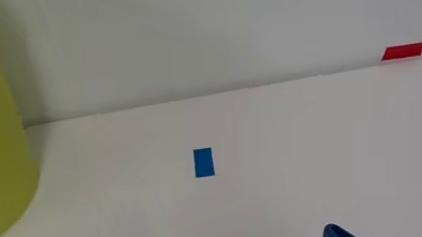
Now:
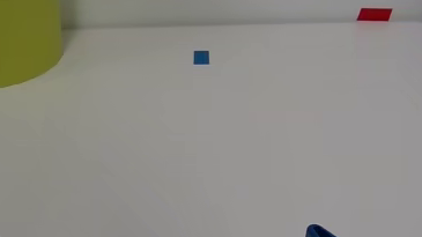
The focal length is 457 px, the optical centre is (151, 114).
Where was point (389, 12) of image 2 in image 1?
[420, 46]
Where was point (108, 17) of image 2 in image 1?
[86, 104]
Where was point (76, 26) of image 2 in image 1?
[51, 117]
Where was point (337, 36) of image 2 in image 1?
[362, 95]
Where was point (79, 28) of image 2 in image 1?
[54, 119]
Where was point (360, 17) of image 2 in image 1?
[386, 57]
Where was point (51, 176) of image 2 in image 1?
out of view
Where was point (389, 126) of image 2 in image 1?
out of view
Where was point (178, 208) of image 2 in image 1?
out of view
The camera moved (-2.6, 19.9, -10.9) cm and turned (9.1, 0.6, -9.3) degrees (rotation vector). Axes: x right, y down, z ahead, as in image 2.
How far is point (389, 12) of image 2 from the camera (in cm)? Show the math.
In image 1: (420, 46)
Lens distortion: too large to triangulate
Depth by eye ≈ 63.4 cm
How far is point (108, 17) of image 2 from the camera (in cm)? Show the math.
In image 1: (86, 104)
Lens distortion: small
With the camera's turn undone = (86, 104) rotated by (-9.1, -0.6, 9.3) degrees = (77, 166)
Disparity in y = 166 - 17 = 149 px
Pixels from centre = 166 - 114 = 52 px
Depth = (focal length * move down - pixels from centre * move ahead) / disparity = (457 * 19.9 - 52 * (-10.9)) / 149 = (9094.3 - (-566.8)) / 149 = 9661.1 / 149 = 64.8 cm
